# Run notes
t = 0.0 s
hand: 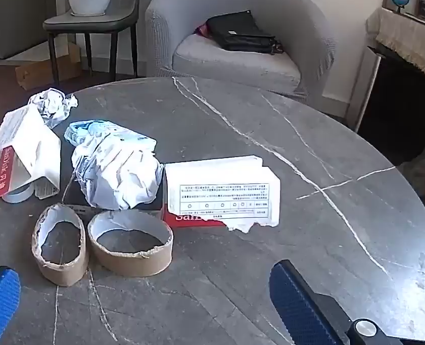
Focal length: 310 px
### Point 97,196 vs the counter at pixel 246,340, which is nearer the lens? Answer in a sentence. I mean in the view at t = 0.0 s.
Of point 97,196 and the counter at pixel 246,340, the one in front from the camera's view is the counter at pixel 246,340.

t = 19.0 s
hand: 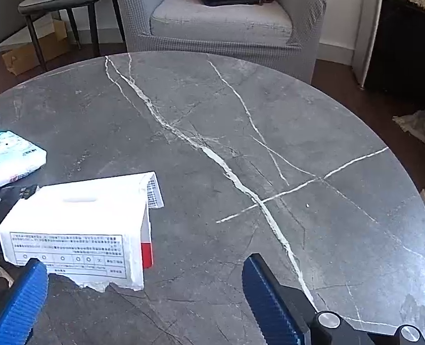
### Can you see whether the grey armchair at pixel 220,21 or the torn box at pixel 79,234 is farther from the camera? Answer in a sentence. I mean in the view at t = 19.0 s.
Between the torn box at pixel 79,234 and the grey armchair at pixel 220,21, the one that lies farther from the camera is the grey armchair.

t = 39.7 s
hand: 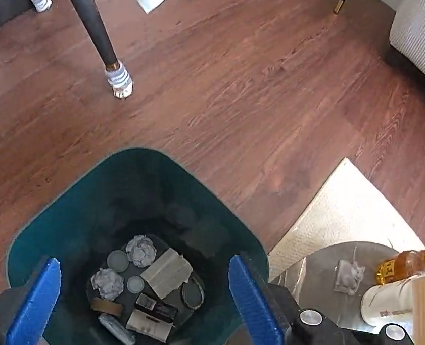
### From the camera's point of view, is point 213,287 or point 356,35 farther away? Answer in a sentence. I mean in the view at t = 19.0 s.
Of point 356,35 and point 213,287, the one farther from the camera is point 356,35.

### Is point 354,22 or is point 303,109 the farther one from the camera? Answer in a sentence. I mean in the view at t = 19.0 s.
Seen from the camera, of point 354,22 and point 303,109 the further one is point 354,22.

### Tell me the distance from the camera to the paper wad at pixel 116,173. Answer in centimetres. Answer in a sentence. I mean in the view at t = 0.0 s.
Along the camera's viewing axis, the paper wad at pixel 116,173 is 18.7 cm out.

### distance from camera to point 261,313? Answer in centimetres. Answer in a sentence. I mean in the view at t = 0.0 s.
Along the camera's viewing axis, point 261,313 is 18.0 cm out.

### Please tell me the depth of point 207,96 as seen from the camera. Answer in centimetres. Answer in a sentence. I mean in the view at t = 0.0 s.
The estimated depth of point 207,96 from the camera is 41.8 cm.

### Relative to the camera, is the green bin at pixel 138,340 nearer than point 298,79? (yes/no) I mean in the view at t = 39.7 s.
yes

